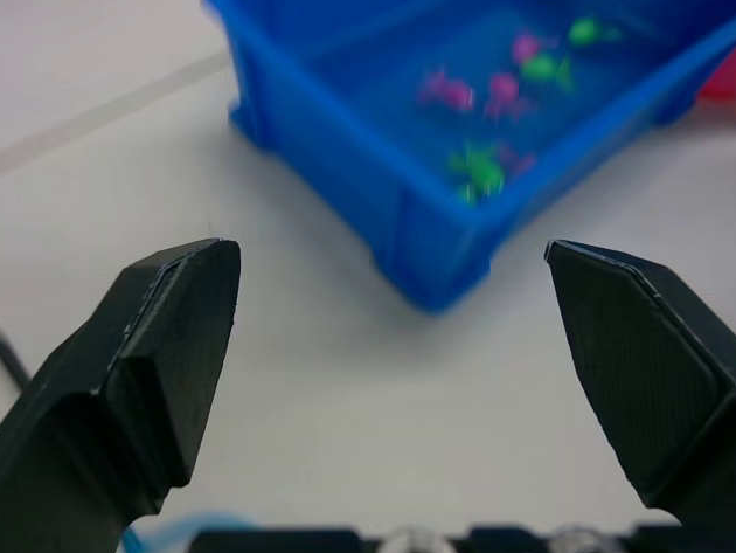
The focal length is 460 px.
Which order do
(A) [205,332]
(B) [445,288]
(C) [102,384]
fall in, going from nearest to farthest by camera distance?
(C) [102,384], (A) [205,332], (B) [445,288]

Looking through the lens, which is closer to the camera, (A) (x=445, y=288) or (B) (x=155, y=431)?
(B) (x=155, y=431)

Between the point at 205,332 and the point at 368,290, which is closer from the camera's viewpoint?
the point at 205,332

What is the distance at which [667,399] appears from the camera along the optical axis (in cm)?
6.4

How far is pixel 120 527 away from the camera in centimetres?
6.4

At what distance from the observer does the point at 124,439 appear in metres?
0.06

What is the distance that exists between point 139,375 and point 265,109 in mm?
227

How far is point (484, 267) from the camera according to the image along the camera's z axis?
235 millimetres

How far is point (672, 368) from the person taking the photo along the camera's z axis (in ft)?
0.21

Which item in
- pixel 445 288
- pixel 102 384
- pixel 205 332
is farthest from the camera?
pixel 445 288

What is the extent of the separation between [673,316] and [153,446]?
0.246ft

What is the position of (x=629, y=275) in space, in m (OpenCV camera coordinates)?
(0.042, 0.000, 0.073)

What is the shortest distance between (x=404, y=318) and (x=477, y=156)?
109mm

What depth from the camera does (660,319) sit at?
2.57 inches

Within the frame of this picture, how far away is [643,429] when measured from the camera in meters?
0.07

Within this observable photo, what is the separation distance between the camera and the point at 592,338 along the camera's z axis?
8.3cm

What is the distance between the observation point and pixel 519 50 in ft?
1.06

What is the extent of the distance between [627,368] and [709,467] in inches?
0.67

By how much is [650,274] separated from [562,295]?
24mm

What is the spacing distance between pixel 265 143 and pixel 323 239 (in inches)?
2.85

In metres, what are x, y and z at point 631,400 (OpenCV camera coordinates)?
(0.041, 0.020, 0.072)

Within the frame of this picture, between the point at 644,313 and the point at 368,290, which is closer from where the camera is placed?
the point at 644,313

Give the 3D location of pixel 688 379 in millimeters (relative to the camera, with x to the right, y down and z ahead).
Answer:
(42, 14, 60)
